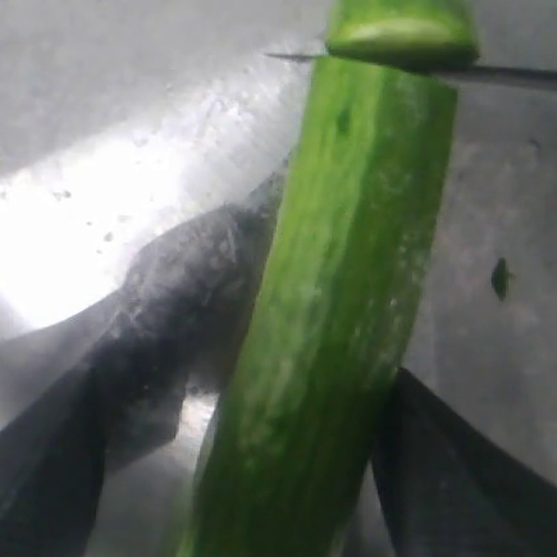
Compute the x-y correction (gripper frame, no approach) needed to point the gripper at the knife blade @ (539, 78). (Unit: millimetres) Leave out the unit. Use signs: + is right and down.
(57, -59)

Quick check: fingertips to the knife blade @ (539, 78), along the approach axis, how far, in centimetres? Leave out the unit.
2.2

